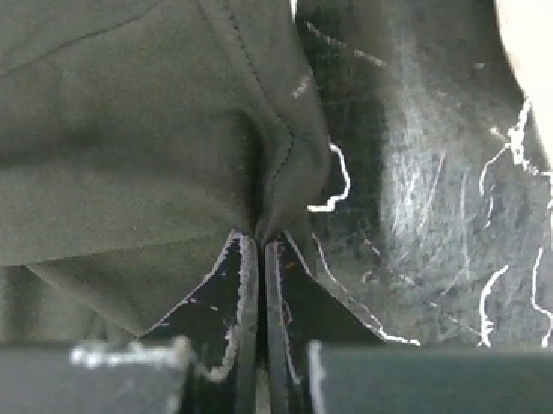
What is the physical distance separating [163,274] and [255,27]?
2.87 inches

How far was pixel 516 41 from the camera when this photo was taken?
144mm

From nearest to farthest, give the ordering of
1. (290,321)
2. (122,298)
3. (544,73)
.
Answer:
(290,321) < (544,73) < (122,298)

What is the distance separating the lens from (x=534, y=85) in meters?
0.147

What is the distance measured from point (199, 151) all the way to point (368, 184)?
4.7 cm

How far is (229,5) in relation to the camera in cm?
14.9

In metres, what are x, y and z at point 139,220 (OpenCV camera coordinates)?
(-0.037, 0.003, 0.159)

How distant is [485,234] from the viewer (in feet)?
0.548

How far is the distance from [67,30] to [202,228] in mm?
64

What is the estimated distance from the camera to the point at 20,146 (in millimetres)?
159

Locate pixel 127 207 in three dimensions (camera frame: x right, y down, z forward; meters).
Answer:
(-0.040, 0.000, 0.158)

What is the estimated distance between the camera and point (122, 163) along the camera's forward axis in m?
0.157

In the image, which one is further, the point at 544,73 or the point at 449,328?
the point at 449,328

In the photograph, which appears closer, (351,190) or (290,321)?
(290,321)

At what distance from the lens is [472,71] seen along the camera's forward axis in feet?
0.509

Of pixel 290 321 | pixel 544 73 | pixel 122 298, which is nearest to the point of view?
pixel 290 321

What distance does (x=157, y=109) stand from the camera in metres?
0.157

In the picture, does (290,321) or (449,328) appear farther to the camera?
(449,328)

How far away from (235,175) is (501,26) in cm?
7.8

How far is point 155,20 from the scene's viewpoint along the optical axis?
0.150 meters

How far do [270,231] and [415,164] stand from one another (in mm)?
44

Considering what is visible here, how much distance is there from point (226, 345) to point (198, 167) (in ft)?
0.272

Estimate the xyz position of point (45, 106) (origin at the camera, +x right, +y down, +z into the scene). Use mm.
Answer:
(-63, -27, 157)
